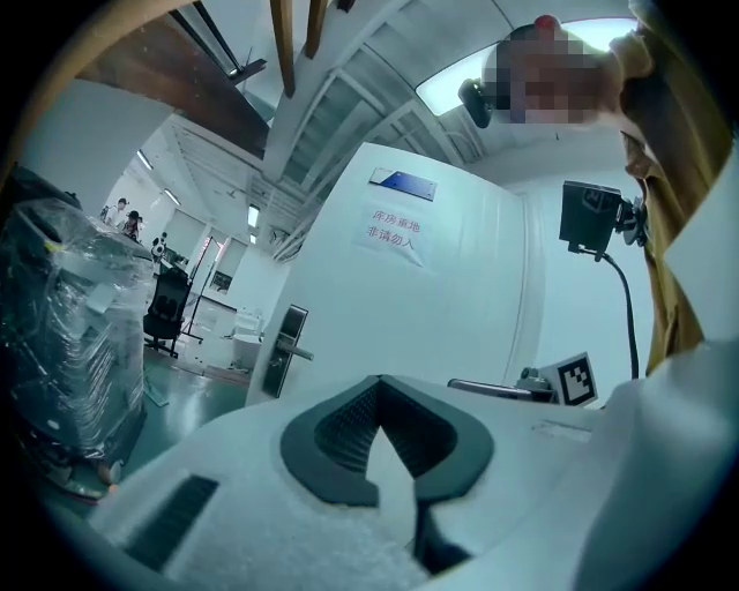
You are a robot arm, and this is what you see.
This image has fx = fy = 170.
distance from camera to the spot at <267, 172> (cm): 163
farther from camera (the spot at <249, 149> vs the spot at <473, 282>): spot at <249, 149>
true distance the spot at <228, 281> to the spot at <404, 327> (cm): 582
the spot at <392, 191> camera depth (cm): 66
